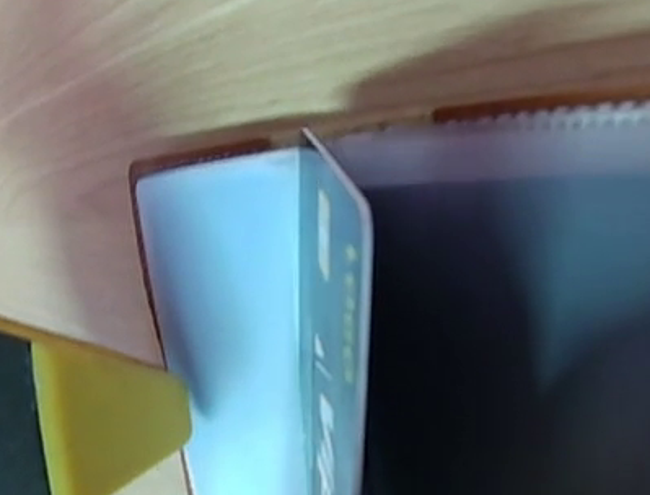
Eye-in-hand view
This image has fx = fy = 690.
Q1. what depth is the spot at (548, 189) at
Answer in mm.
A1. I'd say 81 mm.

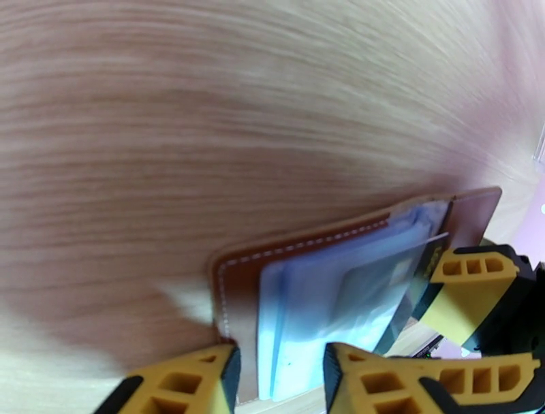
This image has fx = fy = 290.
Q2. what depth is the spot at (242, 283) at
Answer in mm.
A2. I'd say 73 mm.

